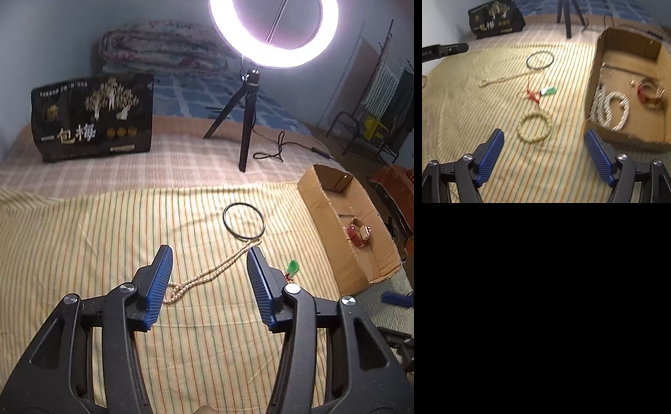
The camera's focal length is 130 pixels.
(1) is the spot at pixel (x=575, y=131) more distant from the lens than the spot at pixel (x=617, y=76)
Yes or no?
Solution: no
(2) How far is the spot at pixel (x=630, y=58) from where the picture was taken? Answer in a sentence.
Solution: The spot at pixel (x=630, y=58) has a depth from the camera of 0.272 m.
(3) Which would the camera see as farther away: the spot at pixel (x=554, y=85) or the spot at pixel (x=544, y=62)? Answer in a sentence.
Solution: Comparing how far the spot at pixel (x=554, y=85) and the spot at pixel (x=544, y=62) are from the camera, the farther is the spot at pixel (x=544, y=62).
(4) Depth comparison between the spot at pixel (x=576, y=201) and the spot at pixel (x=625, y=45): which is farther? Answer in a sentence.
Solution: Of the pair the spot at pixel (x=576, y=201) and the spot at pixel (x=625, y=45), the one farther out is the spot at pixel (x=625, y=45).
(5) How far apart are the spot at pixel (x=544, y=62) and the spot at pixel (x=554, y=85) in real space, point to point? Answer in a sentence.
Solution: The vector from the spot at pixel (x=544, y=62) to the spot at pixel (x=554, y=85) has a length of 0.082 m.
(6) Estimate how far the spot at pixel (x=576, y=201) lies from the spot at pixel (x=625, y=45) in the physical scene. Answer in a sentence.
Solution: The 3D distance between the spot at pixel (x=625, y=45) and the spot at pixel (x=576, y=201) comes to 0.352 m.
